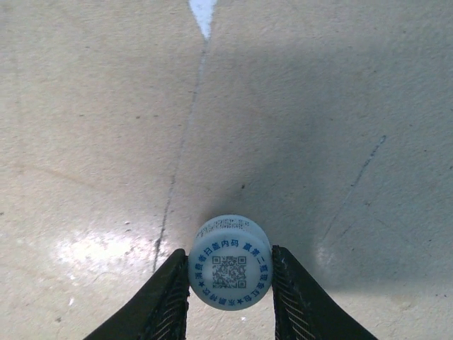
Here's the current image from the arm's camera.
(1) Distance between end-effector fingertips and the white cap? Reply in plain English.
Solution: Looks like 0.7 centimetres.
